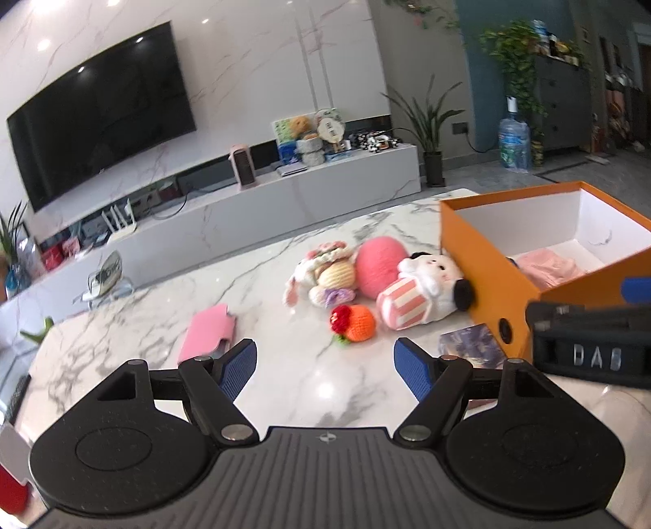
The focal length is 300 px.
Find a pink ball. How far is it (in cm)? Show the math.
Position in the image: (381, 267)
Endpoints: (362, 294), (391, 237)
Apparent span = √((391 − 362)² + (294 − 237)²) = 64 px
Physical span ≈ 8.4 cm
Depth = focal length × physical span ÷ apparent span = 300 × 8.4 ÷ 64 = 39.4 cm
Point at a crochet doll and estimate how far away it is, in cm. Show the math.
Position in the image: (326, 277)
Endpoints: (319, 245), (319, 306)
Apparent span = 306 − 245 = 61 px
Physical span ≈ 7.6 cm
Depth = focal length × physical span ÷ apparent span = 300 × 7.6 ÷ 61 = 37.4 cm
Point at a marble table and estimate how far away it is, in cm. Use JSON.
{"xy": [309, 379], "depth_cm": 31.7}
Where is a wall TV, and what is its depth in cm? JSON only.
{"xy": [102, 110], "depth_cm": 111.0}
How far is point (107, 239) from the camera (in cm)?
139.5
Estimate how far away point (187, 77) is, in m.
1.285
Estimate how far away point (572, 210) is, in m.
0.372
